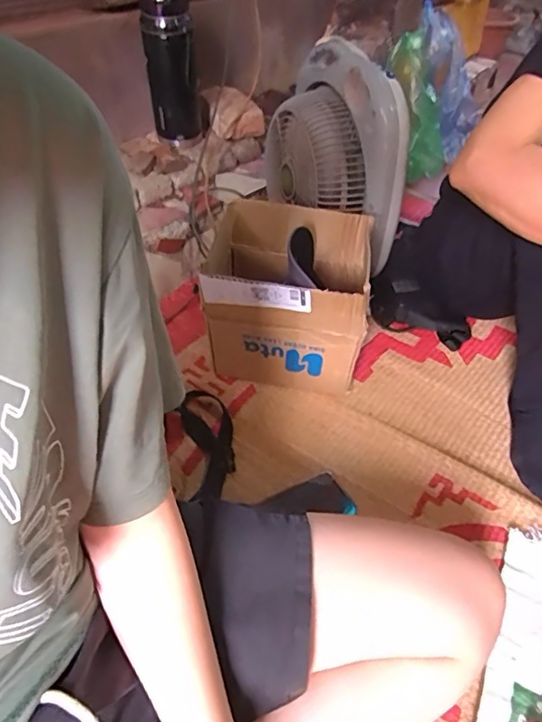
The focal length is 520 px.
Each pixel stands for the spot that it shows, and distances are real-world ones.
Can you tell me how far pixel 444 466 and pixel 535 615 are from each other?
0.683 feet

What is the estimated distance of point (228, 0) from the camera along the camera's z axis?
1.091 meters

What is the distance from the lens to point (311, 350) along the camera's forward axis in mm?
768

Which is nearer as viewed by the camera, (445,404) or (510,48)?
(445,404)

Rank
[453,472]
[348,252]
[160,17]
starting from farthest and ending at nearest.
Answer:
[160,17] > [348,252] > [453,472]

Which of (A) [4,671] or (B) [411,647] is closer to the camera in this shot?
(A) [4,671]

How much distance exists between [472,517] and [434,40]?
1051 millimetres

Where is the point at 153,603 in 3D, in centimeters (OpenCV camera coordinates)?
(-8.6, 17.7, 37.9)

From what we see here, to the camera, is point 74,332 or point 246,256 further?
point 246,256

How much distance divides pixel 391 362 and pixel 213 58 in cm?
78.7

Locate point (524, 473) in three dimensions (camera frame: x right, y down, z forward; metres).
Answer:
(0.362, 0.160, 0.737)

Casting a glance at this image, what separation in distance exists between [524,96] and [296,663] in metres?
0.638

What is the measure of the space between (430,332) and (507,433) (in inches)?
9.36

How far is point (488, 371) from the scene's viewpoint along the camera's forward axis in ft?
2.912

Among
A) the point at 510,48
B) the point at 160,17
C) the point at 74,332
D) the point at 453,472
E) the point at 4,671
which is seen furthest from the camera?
the point at 510,48

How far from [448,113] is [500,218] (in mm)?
892

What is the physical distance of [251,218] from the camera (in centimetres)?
81.4

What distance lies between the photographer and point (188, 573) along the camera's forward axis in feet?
1.287

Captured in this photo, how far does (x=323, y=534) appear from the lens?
500 mm

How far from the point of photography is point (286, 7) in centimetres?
129.7

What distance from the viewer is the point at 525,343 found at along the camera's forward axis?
2.396ft

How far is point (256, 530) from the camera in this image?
0.478 meters

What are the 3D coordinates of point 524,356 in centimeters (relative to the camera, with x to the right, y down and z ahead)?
(36.6, -0.7, 74.4)
